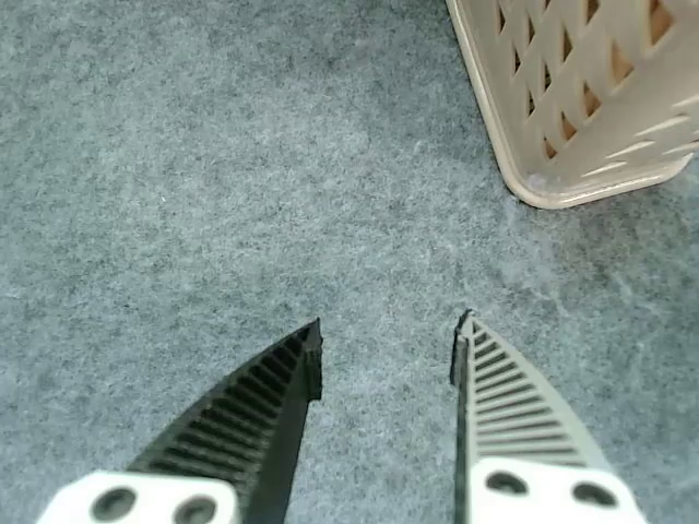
> Distance of the spot at (590, 377) relative to the spot at (237, 365)? In inches, please.
About 4.8 inches
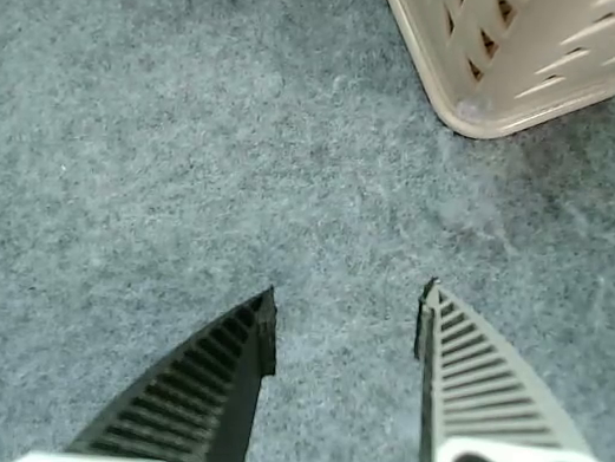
> Distance of the spot at (277, 171) relative to the spot at (138, 369)? In inches, please.
About 3.1 inches
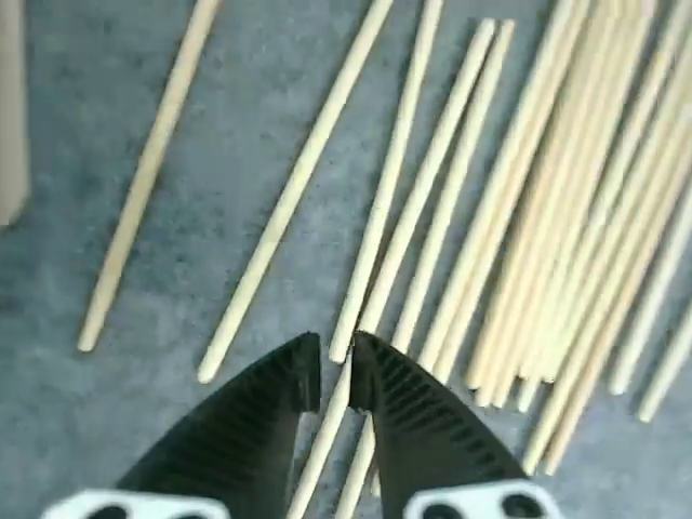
> Distance of the spot at (583, 273) relative to the spot at (7, 56)? In inches, please.
About 8.4 inches
